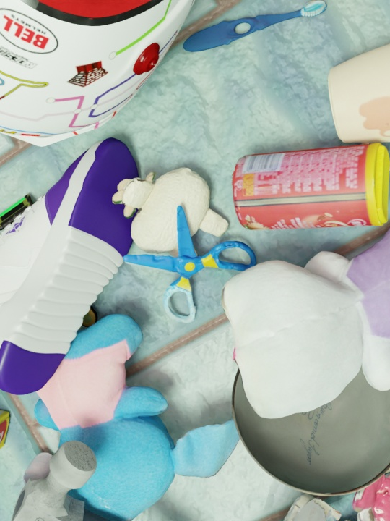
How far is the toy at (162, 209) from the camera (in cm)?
60.6
